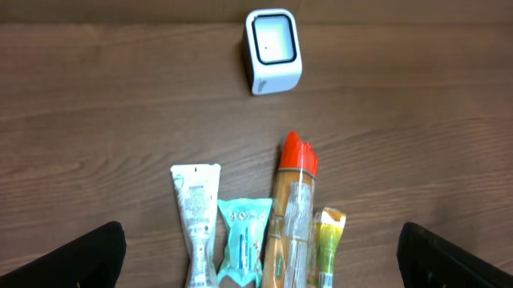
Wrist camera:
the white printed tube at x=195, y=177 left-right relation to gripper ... left
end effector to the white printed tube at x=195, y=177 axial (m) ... 0.27
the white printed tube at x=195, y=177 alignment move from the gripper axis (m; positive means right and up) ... -0.10, -0.15
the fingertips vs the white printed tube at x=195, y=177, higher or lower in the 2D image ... lower
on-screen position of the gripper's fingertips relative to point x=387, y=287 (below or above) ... above
